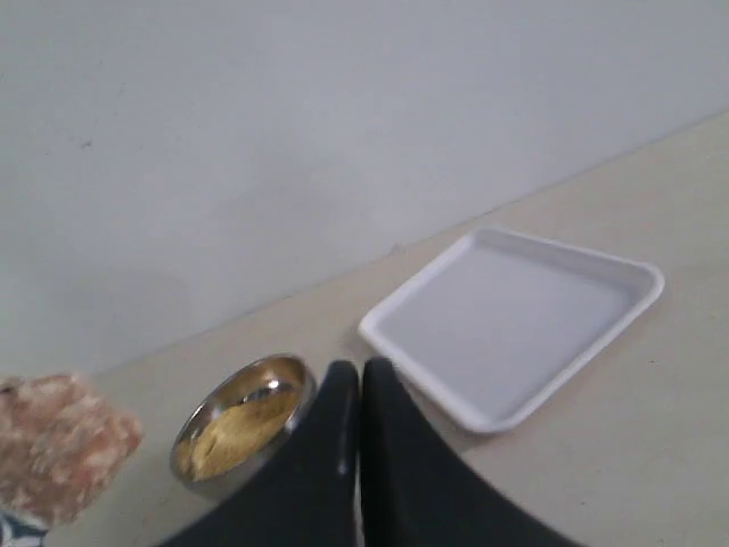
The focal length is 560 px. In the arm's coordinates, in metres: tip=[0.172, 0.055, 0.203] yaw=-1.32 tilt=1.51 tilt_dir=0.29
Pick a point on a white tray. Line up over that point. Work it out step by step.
White tray: at (501, 324)
Where the gripper would land: below the picture
Error right in the picture ≈ 0.011 m
Error up in the picture ≈ 0.328 m
Picture right, in the arm's axes = (cos(yaw), sin(yaw)) = (cos(-1.32), sin(-1.32)) = (0.248, -0.969)
Picture up, in the arm's axes = (-sin(yaw), cos(yaw)) = (0.969, 0.248)
Move = error right * picture right + error up * picture up = 0.011 * (0.248, -0.969) + 0.328 * (0.969, 0.248) = (0.321, 0.071) m
Target = tip + move = (0.172, 0.055) + (0.321, 0.071) = (0.493, 0.126) m
Distance to move = sqrt(0.321^2 + 0.071^2) = 0.329 m
Lined up already (within 0.02 m)? 0.329 >= 0.02, so no
